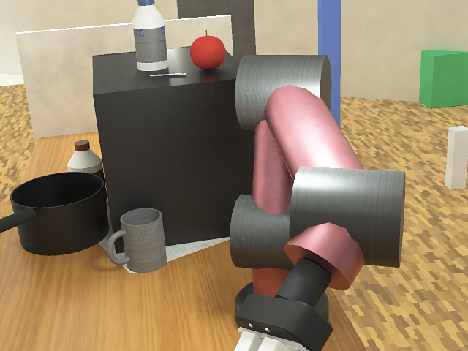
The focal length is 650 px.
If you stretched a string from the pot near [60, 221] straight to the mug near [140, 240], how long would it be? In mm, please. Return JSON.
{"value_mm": 171}
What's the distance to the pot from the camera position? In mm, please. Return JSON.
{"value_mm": 1132}
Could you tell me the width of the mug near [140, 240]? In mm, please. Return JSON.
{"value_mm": 93}
